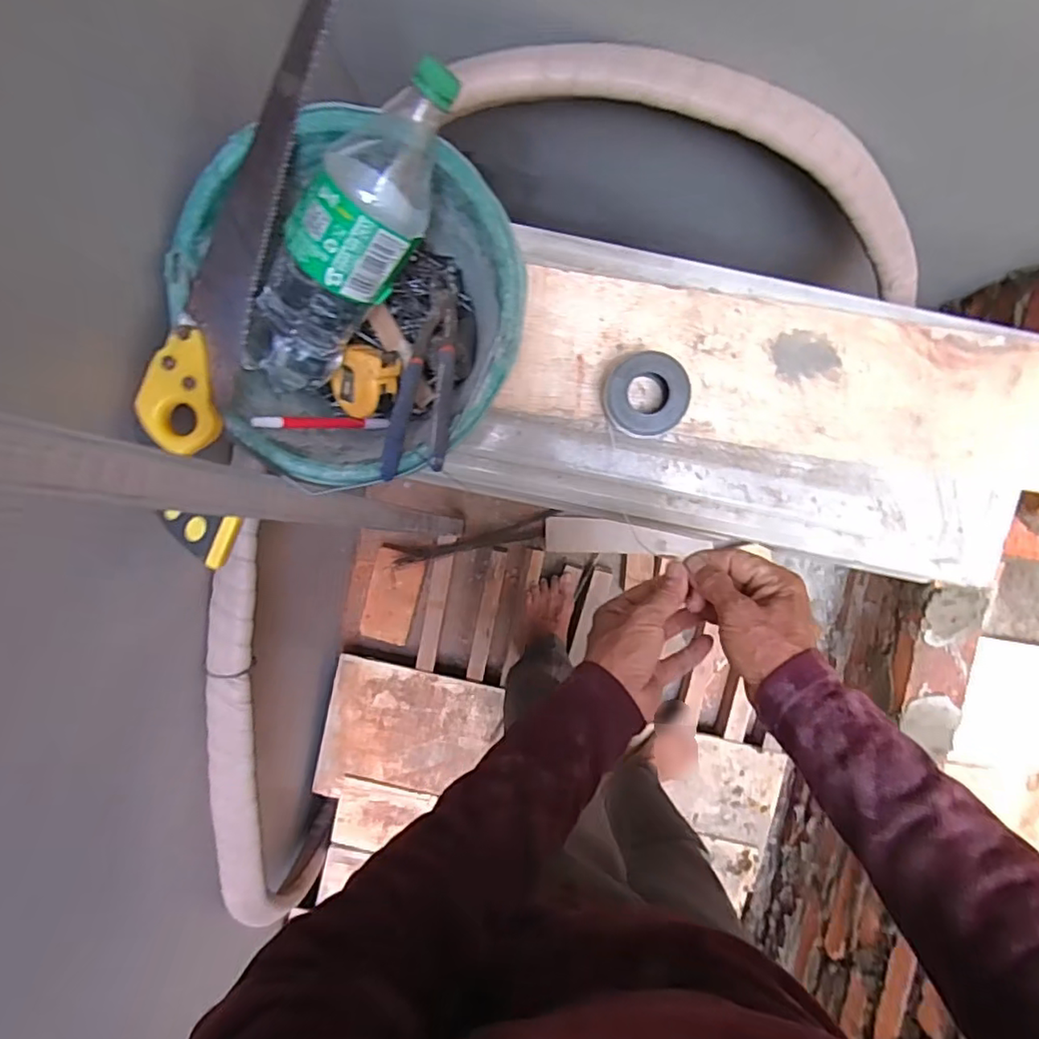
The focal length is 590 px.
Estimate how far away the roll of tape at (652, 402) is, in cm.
61.8
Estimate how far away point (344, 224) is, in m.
0.440
